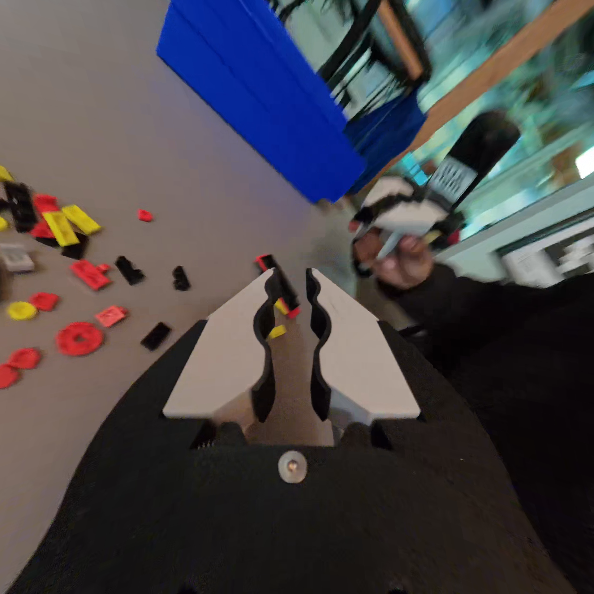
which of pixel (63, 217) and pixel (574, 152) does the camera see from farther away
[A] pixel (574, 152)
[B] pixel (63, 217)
A
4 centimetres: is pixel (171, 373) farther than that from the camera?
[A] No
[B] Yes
B
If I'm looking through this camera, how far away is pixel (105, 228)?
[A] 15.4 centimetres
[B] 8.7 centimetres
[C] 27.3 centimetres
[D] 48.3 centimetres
A
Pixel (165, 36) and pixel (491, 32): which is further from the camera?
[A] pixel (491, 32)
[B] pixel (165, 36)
A
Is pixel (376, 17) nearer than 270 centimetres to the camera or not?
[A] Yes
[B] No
A
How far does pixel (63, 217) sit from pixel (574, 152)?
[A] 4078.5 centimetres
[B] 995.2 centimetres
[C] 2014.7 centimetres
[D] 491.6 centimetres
D
